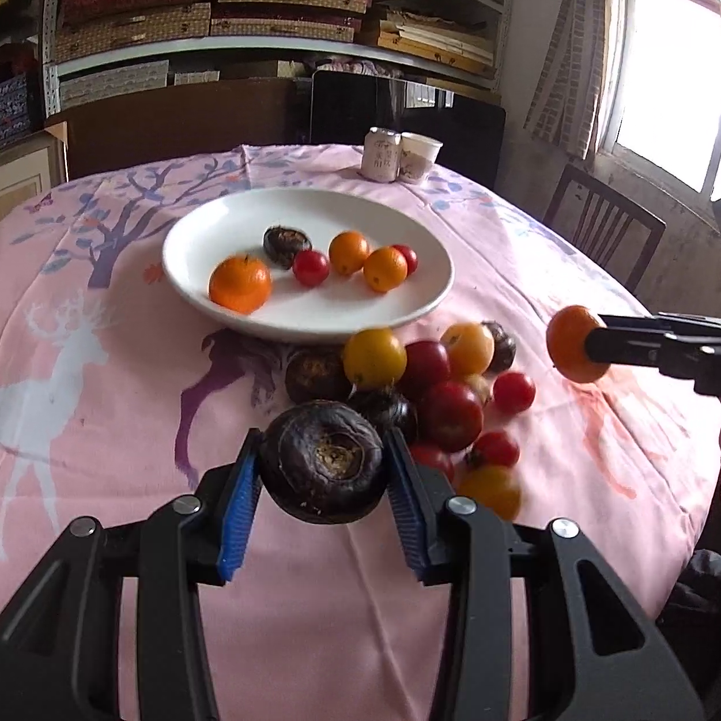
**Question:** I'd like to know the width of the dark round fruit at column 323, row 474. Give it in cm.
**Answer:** 3.9 centimeters.

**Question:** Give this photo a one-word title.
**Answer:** Sorting

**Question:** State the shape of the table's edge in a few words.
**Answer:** rounded

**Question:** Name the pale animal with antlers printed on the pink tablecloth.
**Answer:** a deer

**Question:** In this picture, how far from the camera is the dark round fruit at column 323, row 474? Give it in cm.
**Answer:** 10.0 centimeters.

